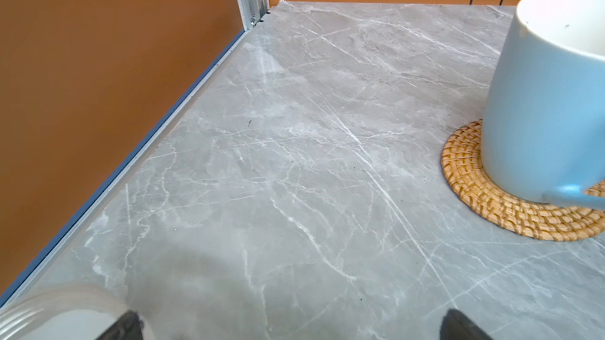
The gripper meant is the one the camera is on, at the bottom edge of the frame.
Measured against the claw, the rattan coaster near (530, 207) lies right.
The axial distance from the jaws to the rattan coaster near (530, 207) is 10.3 centimeters.
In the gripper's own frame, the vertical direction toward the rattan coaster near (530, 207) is down.
